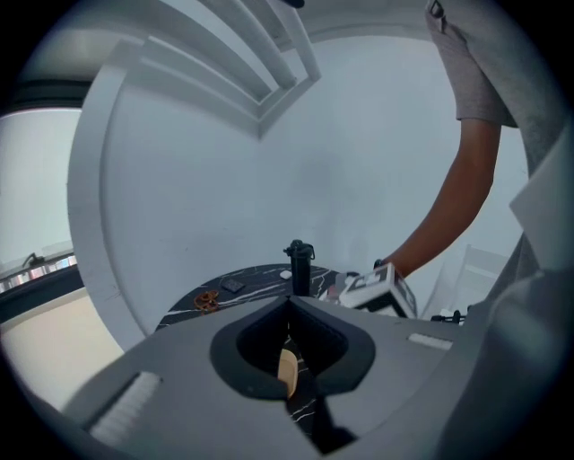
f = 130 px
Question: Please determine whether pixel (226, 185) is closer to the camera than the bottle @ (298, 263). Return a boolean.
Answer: false

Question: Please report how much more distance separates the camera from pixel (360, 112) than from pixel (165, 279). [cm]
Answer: 16 centimeters

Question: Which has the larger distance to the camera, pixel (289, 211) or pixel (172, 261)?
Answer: pixel (289, 211)

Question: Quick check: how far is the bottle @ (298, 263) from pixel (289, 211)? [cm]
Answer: 51 centimeters

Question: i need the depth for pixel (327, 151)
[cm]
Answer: 74 centimeters

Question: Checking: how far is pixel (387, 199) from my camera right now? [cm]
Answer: 64 centimeters

